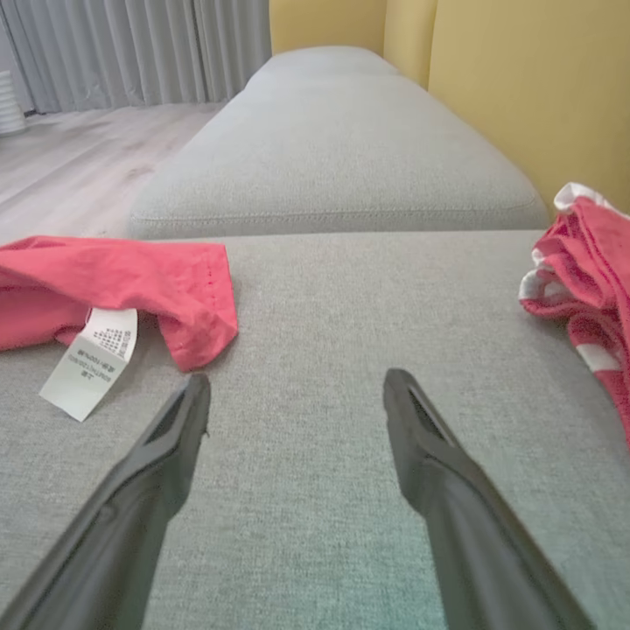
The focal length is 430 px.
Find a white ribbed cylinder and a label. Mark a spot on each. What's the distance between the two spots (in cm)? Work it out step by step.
White ribbed cylinder: at (3, 115), depth: about 272.2 cm
Label: at (101, 348), depth: about 19.9 cm
Gap across the image: about 232.7 cm
Depth gap = 272.2 - 19.9 = 252.3 cm
Straight-line distance = sqrt(gap across the image^2 + depth gap^2) = sqrt(232.7^2 + 252.3^2) = 343.2 cm
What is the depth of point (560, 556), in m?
0.139
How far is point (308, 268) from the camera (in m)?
0.301
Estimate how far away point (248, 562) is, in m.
0.143
